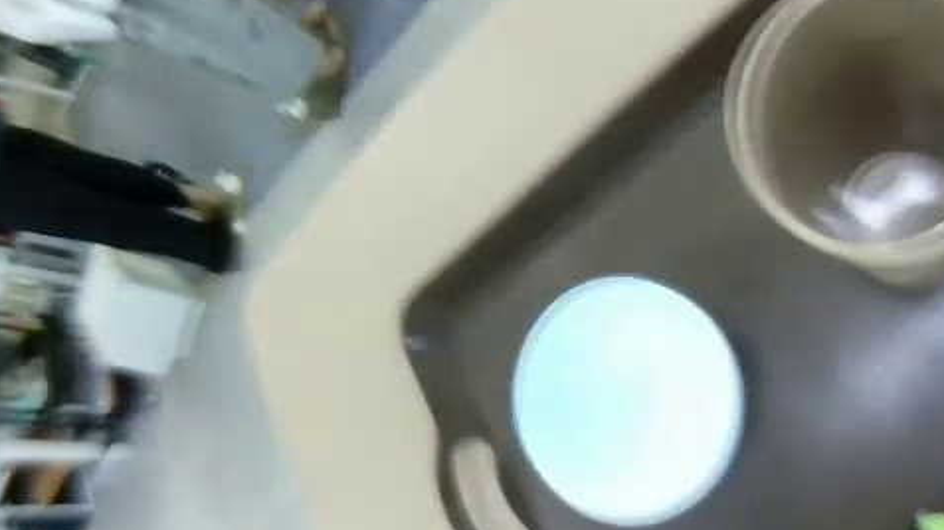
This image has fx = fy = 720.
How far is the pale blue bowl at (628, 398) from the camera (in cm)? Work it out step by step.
Physical size ≈ 11.8 cm
Edges: (545, 482), (710, 317)
Apparent size = √((710 − 545)² + (482 − 317)²) = 233 px
Distance = focal length × physical size ÷ apparent size = 720 × 11.8 ÷ 233 = 36.5 cm
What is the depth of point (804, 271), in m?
0.325
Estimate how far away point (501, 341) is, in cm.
38.4
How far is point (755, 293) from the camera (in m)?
0.330
